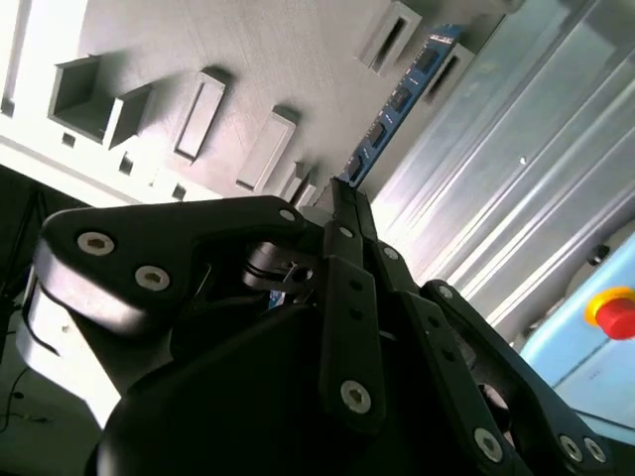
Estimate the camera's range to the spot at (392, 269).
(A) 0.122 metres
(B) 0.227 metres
(A)
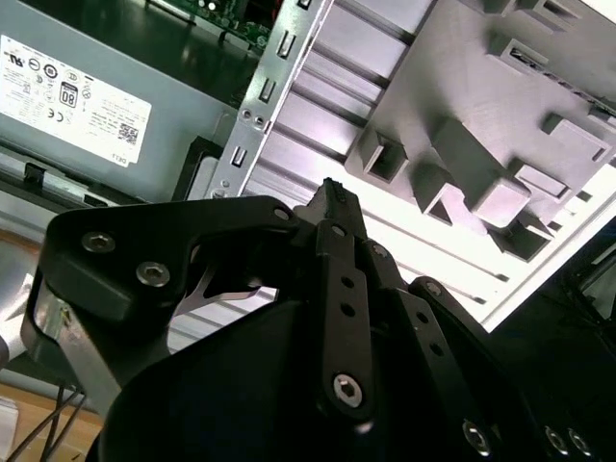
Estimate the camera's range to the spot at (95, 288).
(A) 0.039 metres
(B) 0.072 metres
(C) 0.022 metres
(B)
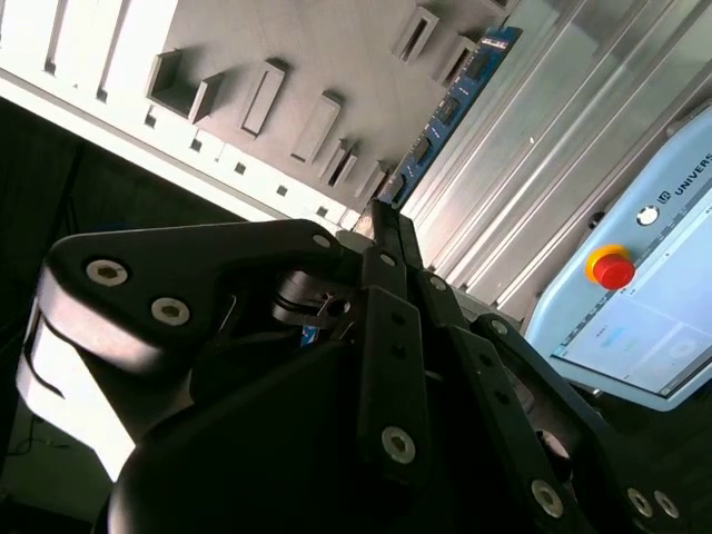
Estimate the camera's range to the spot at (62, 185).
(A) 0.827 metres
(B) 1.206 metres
(B)
